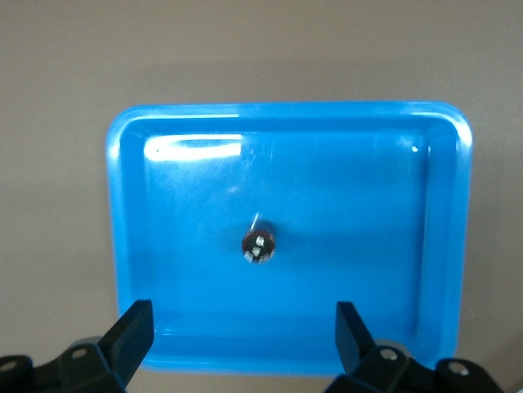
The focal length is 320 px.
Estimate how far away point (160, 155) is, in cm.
31.9
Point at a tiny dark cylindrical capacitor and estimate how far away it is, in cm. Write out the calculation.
Position in the image: (258, 245)
Edges: (242, 241), (274, 241)
Apparent span = 274 - 242 = 32 px
Actual span: about 2.9 cm
Depth = focal length * actual span / apparent span = 320 * 2.9 / 32 = 29.0 cm
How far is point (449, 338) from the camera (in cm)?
30.4
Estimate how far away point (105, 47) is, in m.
0.307
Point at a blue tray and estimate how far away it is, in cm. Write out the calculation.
Position in the image: (358, 184)
Edges: (113, 239), (463, 239)
Apparent span = 463 - 113 = 350 px
Actual span: about 33.1 cm
Depth = focal length * actual span / apparent span = 320 * 33.1 / 350 = 30.3 cm
